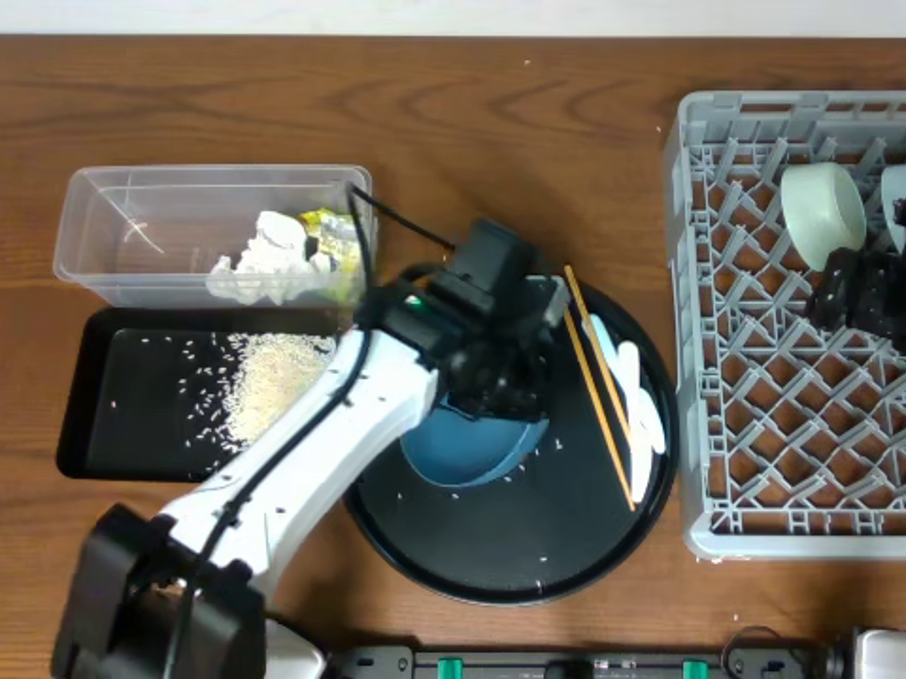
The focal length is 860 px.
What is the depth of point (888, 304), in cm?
67.1
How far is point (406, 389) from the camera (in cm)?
52.2
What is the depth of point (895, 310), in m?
0.661
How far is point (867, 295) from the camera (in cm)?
67.7
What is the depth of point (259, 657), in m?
0.448
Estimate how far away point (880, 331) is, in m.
0.675
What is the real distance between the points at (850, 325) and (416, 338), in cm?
35.0
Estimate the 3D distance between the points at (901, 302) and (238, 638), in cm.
51.7
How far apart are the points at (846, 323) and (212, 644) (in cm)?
51.3
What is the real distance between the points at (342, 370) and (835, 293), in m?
0.407
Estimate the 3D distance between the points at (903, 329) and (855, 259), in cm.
7.2
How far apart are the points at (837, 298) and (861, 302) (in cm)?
2.4
